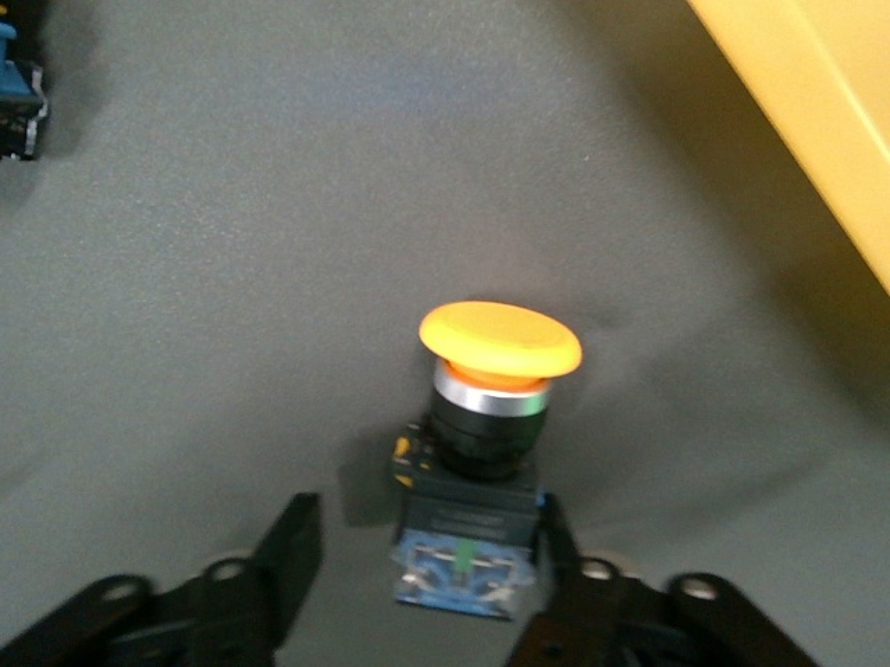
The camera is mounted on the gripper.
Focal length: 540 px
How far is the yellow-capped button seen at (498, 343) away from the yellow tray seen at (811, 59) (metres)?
approximately 0.082 m
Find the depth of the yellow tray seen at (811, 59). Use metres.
approximately 0.102 m
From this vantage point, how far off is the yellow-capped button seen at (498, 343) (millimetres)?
approximately 121 mm
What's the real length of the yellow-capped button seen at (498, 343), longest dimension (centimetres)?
approximately 3.7 cm
